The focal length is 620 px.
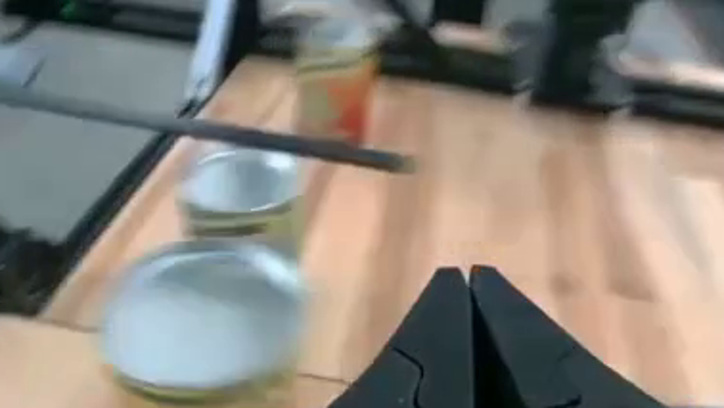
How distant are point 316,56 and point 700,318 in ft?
1.149

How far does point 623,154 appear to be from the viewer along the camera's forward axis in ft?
1.960

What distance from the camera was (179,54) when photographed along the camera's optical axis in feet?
2.305

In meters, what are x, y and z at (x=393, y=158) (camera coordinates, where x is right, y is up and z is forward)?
(0.012, 0.017, 0.229)

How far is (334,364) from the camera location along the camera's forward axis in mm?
376

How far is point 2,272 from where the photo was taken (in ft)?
1.157

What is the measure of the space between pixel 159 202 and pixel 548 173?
0.334m

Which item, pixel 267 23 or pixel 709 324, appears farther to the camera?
pixel 267 23

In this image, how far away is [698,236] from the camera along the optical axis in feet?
1.645

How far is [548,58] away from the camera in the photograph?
64.1 cm

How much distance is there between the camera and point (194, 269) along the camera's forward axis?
226 mm

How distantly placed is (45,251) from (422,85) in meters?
0.414

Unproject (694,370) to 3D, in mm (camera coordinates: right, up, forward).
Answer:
(214, -107, 389)

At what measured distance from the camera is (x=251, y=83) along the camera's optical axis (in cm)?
65.3

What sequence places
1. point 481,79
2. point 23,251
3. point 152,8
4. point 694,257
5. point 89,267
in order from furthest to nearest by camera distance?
point 152,8
point 481,79
point 694,257
point 89,267
point 23,251

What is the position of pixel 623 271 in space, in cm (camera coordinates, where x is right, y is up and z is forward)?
(19.8, -5.1, 46.0)

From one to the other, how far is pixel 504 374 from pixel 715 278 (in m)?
0.465

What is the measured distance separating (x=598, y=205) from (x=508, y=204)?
8.2cm

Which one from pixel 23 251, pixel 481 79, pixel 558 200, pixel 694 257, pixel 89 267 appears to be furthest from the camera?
pixel 481 79

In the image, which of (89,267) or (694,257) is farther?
(694,257)

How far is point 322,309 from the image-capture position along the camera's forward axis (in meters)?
0.410

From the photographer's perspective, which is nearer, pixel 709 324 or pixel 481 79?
pixel 709 324

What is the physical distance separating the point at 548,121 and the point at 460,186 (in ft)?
0.556
